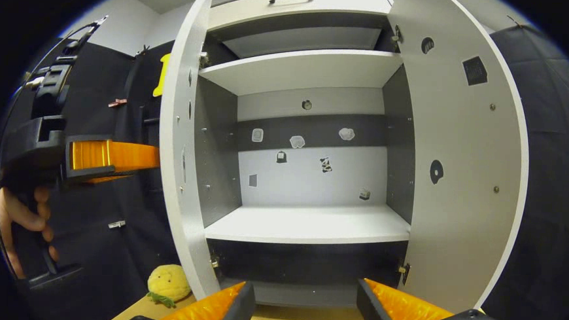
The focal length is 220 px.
**Question:** What's the depth of the spot at (479, 161) in this frame (meters)? Answer in a sentence.
**Answer:** Looking through the camera, the spot at (479, 161) is about 0.167 m away.

**Question:** Out of the spot at (441, 133) and the spot at (392, 142), which one is the farther away? Answer in a sentence.
**Answer:** From the camera's viewpoint, the farther of the spot at (441, 133) and the spot at (392, 142) is the spot at (392, 142).

**Question:** Is the spot at (268, 173) in front of the spot at (465, 239), as seen from the camera? Return a boolean.
**Answer:** False

**Question:** How far into the scene is the spot at (268, 152), counting from the camera (meters)? Answer in a sentence.
**Answer:** The spot at (268, 152) is at a depth of 0.714 m.

**Question:** What depth would a depth sensor at the camera report for the spot at (136, 242) (meters)? Answer in a sentence.
**Answer:** From where the picture was taken, the spot at (136, 242) is about 0.740 m away.

**Question:** So how far is the spot at (441, 133) from the spot at (268, 173) (meters)? Answer in a sentence.
**Answer:** The spot at (268, 173) lies at a distance from the spot at (441, 133) of about 0.555 m.

